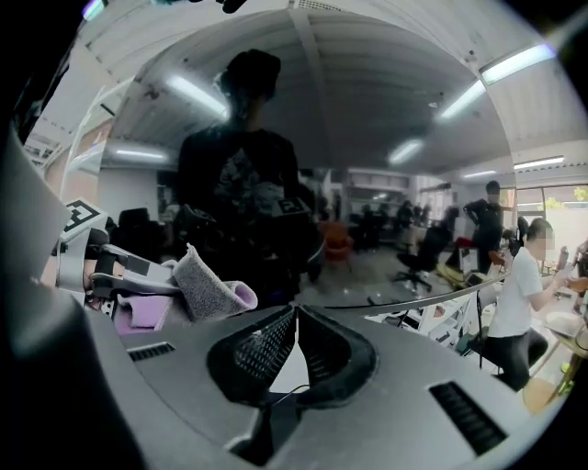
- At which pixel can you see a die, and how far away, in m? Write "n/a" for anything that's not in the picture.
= n/a
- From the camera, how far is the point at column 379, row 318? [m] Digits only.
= 0.708
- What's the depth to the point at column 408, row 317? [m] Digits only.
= 0.704
